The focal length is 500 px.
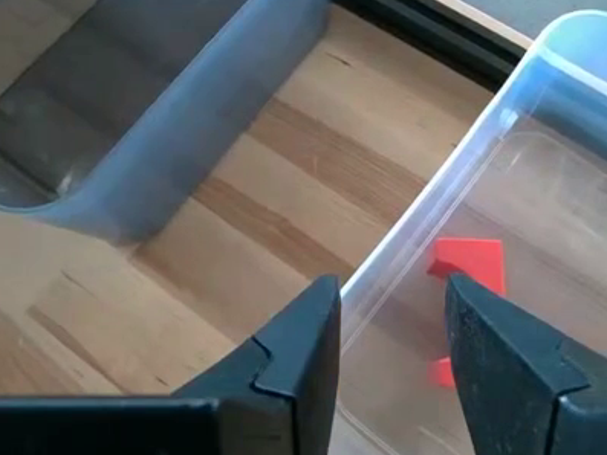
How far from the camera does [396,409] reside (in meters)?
0.223

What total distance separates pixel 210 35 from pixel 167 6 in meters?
0.034

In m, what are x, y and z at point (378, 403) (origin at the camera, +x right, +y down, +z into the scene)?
(0.034, 0.079, 0.224)

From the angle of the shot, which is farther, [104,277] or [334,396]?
[104,277]

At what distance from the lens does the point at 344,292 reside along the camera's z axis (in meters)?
0.161

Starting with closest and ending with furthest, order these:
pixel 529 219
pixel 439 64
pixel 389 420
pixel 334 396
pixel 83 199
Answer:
pixel 334 396 < pixel 83 199 < pixel 389 420 < pixel 529 219 < pixel 439 64

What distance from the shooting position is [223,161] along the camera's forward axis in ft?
0.864

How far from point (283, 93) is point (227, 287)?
0.109m

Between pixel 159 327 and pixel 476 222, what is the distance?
161mm

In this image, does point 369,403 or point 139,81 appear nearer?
point 369,403

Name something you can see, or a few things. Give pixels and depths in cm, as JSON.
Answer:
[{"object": "grey bin", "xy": [127, 103], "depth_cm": 27.6}]

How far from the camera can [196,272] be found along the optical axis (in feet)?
0.812

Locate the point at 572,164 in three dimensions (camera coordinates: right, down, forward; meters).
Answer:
(0.141, -0.033, 0.248)

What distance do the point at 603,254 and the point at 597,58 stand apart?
0.097m

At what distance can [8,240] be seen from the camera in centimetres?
25.8

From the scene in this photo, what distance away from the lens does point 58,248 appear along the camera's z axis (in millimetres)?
256

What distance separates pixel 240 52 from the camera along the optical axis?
0.208 meters

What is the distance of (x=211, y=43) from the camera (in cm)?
18.8
